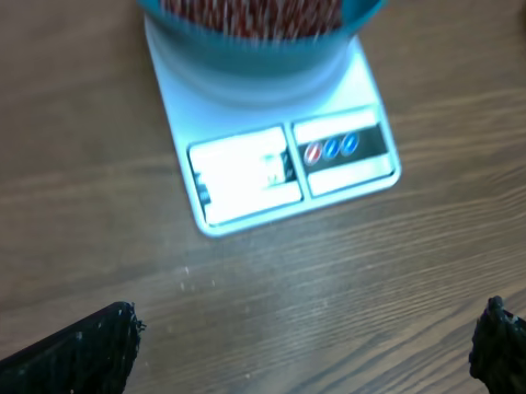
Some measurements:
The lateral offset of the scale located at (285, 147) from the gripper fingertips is 19 mm to the left.
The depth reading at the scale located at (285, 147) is 251 mm.
